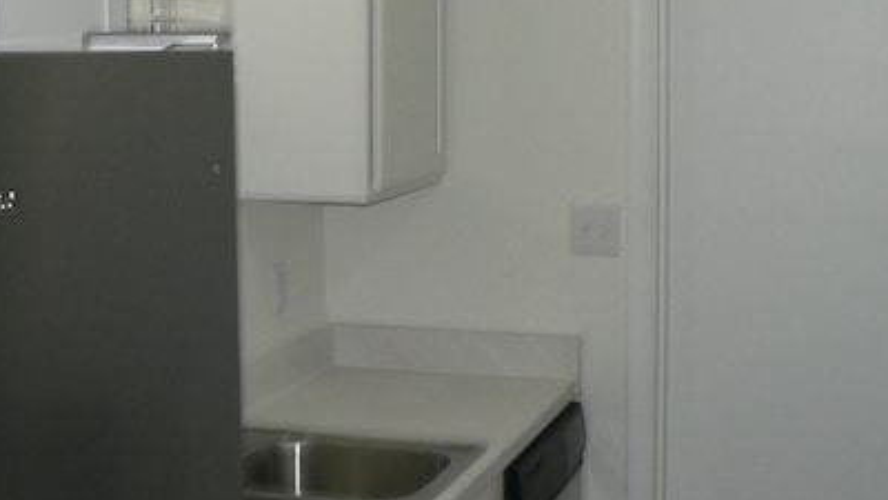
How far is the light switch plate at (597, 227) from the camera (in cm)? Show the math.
Opposite edges: (594, 203), (594, 257)
Real span ≈ 12.5 cm
Span in pixels = 257 - 203 = 54 px
Focal length ≈ 1550 px
Depth = focal length × real span / span in pixels = 1550 × 12.5 / 54 = 358.8 cm
